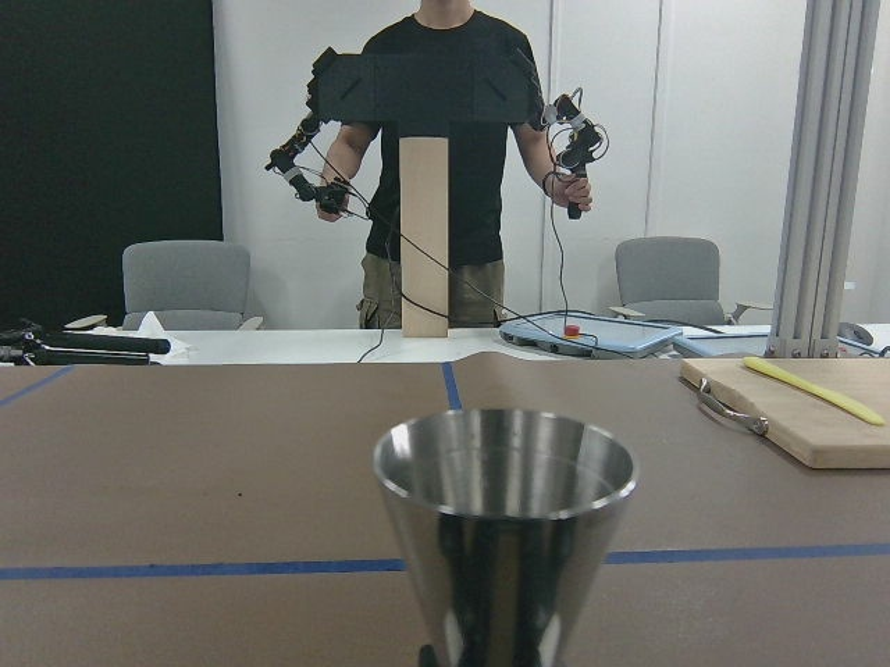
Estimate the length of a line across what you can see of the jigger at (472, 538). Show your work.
Actual span ~ 6.0 cm
Endpoints: (398, 538), (608, 538)
Apparent span = 608 - 398 = 210 px
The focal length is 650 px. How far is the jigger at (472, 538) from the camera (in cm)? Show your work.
Depth = focal length * actual span / apparent span = 650 * 6.0 / 210 = 18.6 cm
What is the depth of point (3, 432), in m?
0.500
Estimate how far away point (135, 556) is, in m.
0.331
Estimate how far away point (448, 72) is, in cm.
121.7
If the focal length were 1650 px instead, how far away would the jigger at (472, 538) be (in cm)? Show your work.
Depth = focal length * actual span / apparent span = 1650 * 6.0 / 210 = 47.1 cm
